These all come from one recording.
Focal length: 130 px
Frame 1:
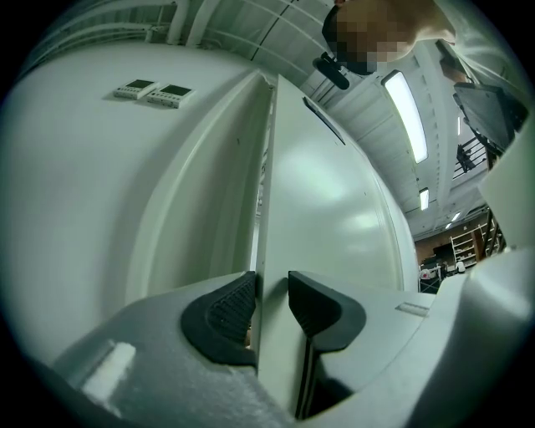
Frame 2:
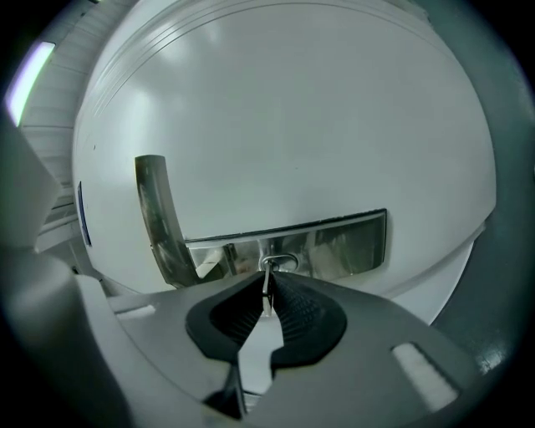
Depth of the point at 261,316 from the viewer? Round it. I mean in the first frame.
Its depth is about 8 cm.
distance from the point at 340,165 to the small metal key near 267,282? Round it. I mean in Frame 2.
Around 13 cm, point to point.
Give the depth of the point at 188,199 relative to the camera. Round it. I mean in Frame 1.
Somewhere near 13 cm.
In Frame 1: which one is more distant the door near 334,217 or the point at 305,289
I'd go with the door near 334,217.
